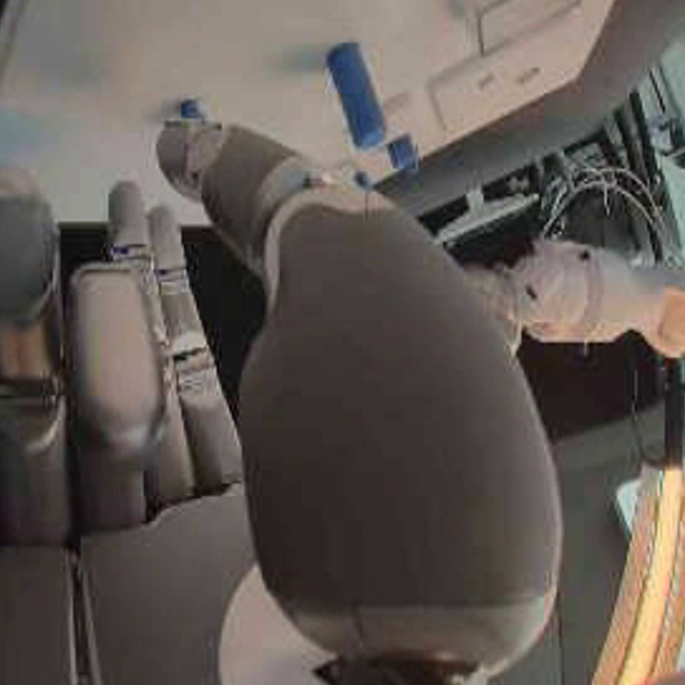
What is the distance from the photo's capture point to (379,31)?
0.14 m

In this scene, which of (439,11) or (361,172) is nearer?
(439,11)

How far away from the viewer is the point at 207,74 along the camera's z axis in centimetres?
12.2

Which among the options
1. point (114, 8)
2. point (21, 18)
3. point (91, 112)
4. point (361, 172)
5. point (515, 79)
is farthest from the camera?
point (361, 172)

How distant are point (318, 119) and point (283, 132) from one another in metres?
0.03

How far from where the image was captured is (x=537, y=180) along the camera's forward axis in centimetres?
150.9

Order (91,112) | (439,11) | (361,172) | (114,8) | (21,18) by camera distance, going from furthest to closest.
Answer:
(361,172)
(439,11)
(91,112)
(114,8)
(21,18)

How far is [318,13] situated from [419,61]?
9.2cm

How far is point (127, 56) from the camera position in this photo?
0.292 ft

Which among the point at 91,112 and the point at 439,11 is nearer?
the point at 91,112

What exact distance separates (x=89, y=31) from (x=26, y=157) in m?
0.07

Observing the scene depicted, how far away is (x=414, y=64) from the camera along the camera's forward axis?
0.18 m

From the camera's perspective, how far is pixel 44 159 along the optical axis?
4.25 inches

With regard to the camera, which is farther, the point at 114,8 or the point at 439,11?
the point at 439,11

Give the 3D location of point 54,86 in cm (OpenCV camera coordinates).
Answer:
(-10.3, -7.5, 7.8)

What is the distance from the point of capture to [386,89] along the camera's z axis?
0.667 feet

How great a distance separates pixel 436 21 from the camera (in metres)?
0.15

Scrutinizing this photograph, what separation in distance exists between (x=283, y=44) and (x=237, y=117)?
5.0 cm

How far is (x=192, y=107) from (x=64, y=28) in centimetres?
6.9

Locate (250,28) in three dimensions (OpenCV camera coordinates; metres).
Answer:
(-0.032, -0.101, 0.109)

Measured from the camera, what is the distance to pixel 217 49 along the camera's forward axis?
111 millimetres

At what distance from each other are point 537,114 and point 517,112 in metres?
0.06

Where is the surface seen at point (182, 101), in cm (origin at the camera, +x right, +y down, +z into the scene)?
(-7.2, -9.1, 13.0)
